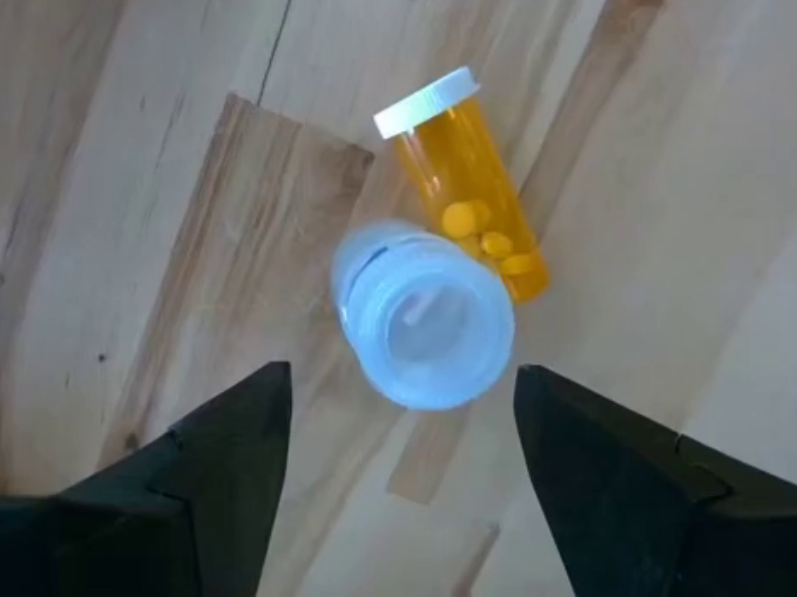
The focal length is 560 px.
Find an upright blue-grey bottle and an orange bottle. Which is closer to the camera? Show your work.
Upright blue-grey bottle: at (424, 316), depth ≈ 11.0 cm
Orange bottle: at (471, 186), depth ≈ 14.5 cm
Depths: 11.0 < 14.5
Answer: upright blue-grey bottle
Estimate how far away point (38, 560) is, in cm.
3.5
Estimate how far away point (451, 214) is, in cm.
14.9
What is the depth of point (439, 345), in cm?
11.0
